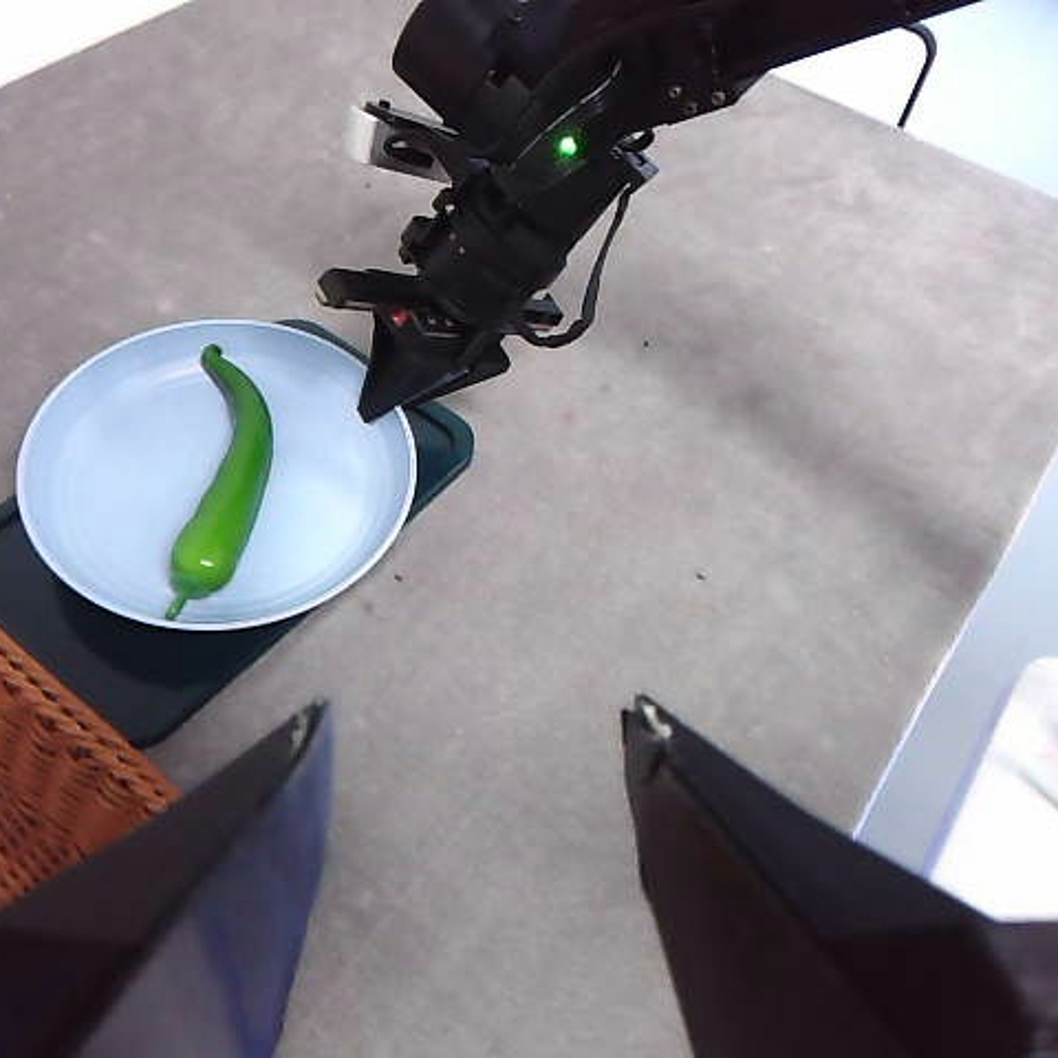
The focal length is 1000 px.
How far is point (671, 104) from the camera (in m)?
0.405
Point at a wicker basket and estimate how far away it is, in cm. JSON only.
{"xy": [36, 783], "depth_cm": 42.4}
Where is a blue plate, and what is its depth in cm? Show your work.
Position in the image: (124, 441)
Edges: (18, 474), (415, 474)
Size in pixels = 415 − 18 = 397 px
True size ≈ 20.5 cm
Distance = focal length × true size ÷ size in pixels = 1000 × 20.5 ÷ 397 = 51.6 cm
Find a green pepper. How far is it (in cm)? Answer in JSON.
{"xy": [212, 541], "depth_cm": 50.8}
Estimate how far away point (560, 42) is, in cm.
40.0
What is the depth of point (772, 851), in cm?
8.9
